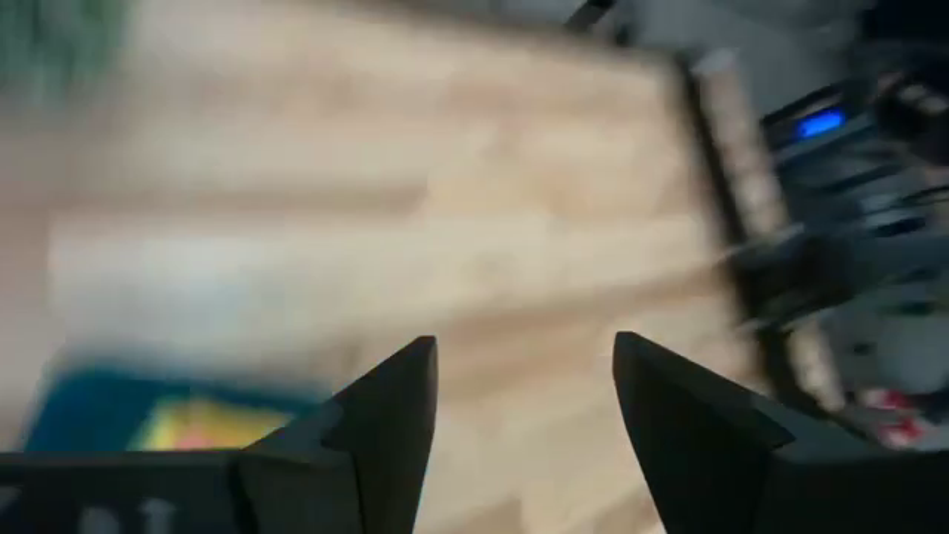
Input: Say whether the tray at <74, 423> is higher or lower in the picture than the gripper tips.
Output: lower
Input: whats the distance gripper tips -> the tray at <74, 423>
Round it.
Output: about 0.31 m
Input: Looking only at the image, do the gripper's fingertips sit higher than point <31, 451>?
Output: yes
